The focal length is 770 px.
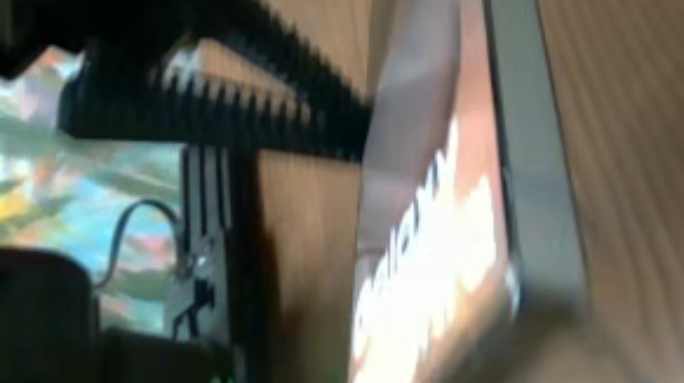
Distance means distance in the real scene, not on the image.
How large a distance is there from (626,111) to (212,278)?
0.250 m

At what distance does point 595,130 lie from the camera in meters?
0.302

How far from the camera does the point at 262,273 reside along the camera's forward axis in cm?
45.1

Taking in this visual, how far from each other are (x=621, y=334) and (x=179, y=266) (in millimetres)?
282

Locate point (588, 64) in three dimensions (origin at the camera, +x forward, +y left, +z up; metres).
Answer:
(0.313, -0.101, 0.052)

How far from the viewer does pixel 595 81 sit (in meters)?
0.309

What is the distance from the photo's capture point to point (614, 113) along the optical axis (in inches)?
11.71

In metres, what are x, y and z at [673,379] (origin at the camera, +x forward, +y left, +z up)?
(0.253, -0.105, -0.059)

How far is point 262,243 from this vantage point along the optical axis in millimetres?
465

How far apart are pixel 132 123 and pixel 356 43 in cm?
29.4

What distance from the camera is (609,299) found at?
0.910 feet

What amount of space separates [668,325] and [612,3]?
13.3 centimetres

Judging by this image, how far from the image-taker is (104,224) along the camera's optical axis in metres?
1.249

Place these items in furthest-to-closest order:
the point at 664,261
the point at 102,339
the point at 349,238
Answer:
1. the point at 349,238
2. the point at 102,339
3. the point at 664,261

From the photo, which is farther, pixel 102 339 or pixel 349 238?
pixel 349 238

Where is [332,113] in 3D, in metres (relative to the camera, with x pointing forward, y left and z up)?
(0.187, 0.002, 0.019)

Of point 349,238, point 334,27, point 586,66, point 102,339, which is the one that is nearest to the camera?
point 586,66

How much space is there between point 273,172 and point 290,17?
0.119 m

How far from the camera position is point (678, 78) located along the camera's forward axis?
280 millimetres

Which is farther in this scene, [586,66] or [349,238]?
[349,238]

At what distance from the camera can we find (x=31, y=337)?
1.085ft

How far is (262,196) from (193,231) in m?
0.048

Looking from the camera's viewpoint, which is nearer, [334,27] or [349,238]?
[349,238]
